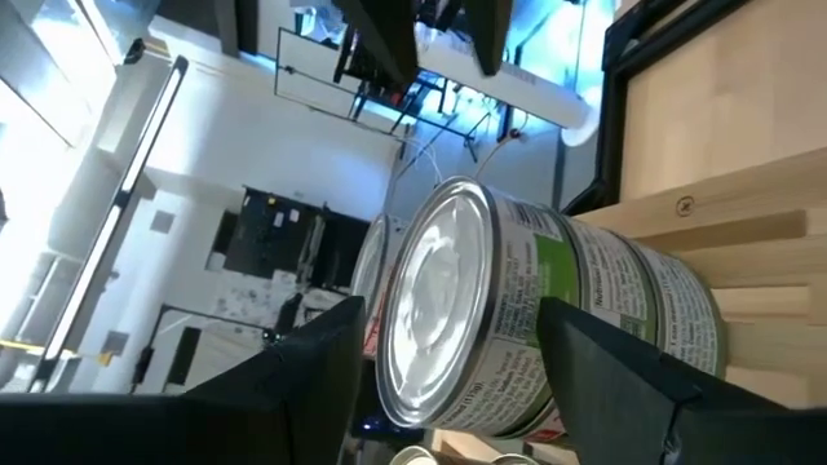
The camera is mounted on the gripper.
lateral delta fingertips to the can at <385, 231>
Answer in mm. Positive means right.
-28

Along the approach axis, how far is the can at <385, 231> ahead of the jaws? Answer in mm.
118

